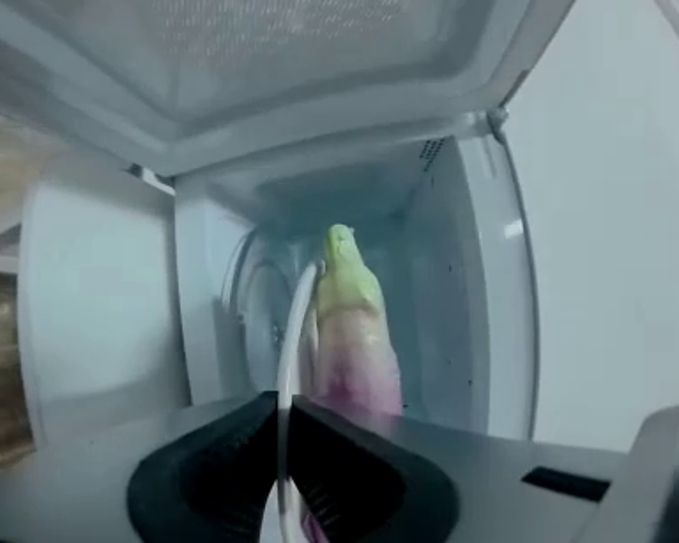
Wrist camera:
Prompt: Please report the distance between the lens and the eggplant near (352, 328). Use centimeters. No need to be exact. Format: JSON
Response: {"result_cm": 12}

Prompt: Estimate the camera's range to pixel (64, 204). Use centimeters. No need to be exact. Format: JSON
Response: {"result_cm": 9}

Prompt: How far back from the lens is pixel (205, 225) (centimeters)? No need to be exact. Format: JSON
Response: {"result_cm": 17}

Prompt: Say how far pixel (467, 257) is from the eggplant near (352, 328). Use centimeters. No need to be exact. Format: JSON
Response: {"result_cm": 10}

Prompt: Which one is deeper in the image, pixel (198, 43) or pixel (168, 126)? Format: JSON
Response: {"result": "pixel (168, 126)"}

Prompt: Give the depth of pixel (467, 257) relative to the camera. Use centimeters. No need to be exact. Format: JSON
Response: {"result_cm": 18}

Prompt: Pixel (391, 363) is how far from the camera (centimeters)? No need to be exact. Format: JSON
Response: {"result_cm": 12}

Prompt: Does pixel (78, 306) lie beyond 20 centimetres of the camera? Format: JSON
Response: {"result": false}

